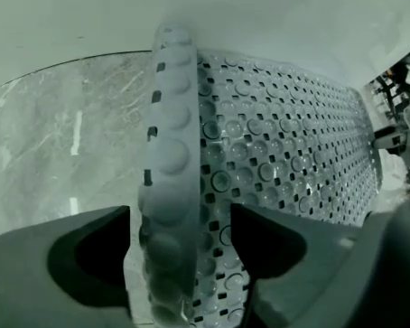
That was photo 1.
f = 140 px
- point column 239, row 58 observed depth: 16.8 cm
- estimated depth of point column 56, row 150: 9.3 cm
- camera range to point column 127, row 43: 11.6 cm
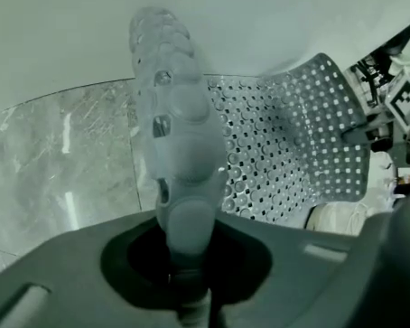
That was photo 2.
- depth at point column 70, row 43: 8.5 cm
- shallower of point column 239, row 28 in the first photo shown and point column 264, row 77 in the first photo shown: point column 239, row 28 in the first photo shown
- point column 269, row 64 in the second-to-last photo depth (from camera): 18.9 cm
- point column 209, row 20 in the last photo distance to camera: 13.4 cm
